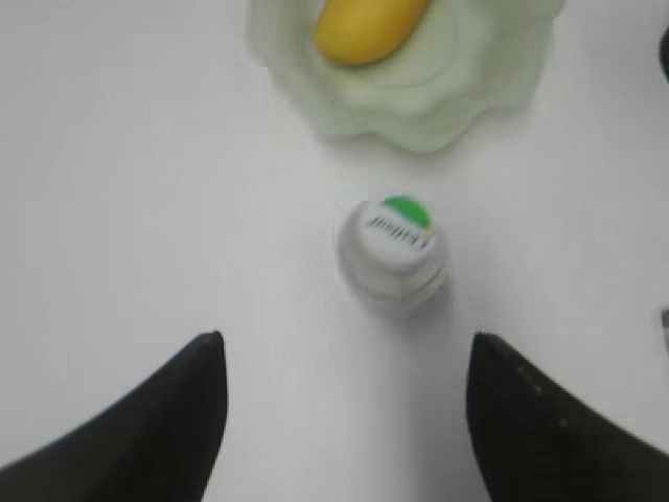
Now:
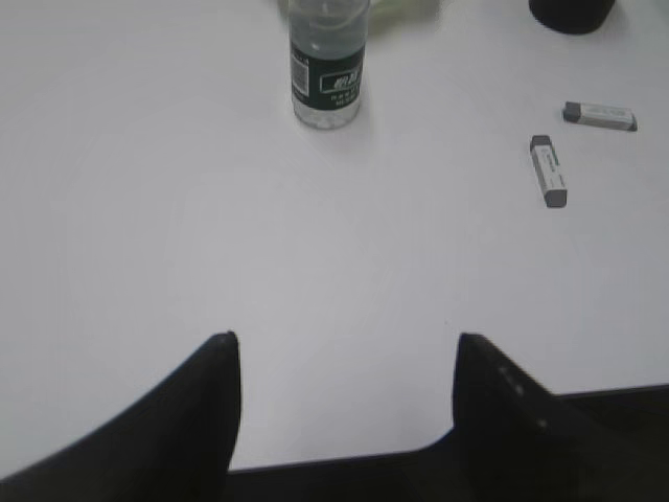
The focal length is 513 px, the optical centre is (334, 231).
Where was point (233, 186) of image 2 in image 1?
[283, 413]
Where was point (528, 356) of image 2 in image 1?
out of view
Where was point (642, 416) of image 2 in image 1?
out of view
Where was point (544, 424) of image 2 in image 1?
on the gripper
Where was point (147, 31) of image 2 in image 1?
[143, 175]
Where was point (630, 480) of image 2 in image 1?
on the gripper
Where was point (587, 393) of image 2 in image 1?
out of view
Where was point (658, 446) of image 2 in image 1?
out of view
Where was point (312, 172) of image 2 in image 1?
[373, 383]
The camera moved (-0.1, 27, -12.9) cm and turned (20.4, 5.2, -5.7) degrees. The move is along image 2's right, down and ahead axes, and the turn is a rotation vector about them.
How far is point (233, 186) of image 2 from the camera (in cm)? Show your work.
Same point in image 1: (283, 413)
Lens distortion: small
Without the rotation = (283, 413) rotated by (-20.4, -5.2, 5.7) degrees = (185, 655)
Parallax in y = 655 - 186 = 469 px
Pixels from centre = 655 - 231 = 424 px
Depth = (focal length * move down - pixels from centre * move ahead) / parallax = (513 * 27 - 424 * (-12.9)) / 469 = (13851 - (-5469.6)) / 469 = 19320.6 / 469 = 41.2 cm
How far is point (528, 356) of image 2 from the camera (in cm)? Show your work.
Same point in image 1: out of view, so can't triangulate
Estimated depth: about 35.2 cm
